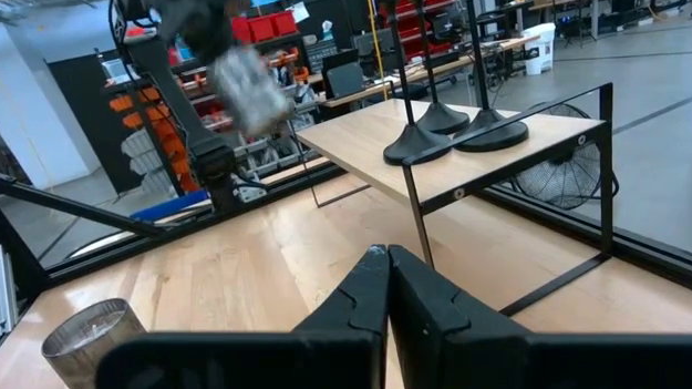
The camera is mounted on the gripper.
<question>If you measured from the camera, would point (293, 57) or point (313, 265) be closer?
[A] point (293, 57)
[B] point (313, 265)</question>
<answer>B</answer>
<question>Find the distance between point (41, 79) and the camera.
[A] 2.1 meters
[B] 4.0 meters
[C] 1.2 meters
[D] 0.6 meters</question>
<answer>B</answer>
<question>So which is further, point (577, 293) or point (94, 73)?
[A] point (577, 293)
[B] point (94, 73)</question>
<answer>B</answer>
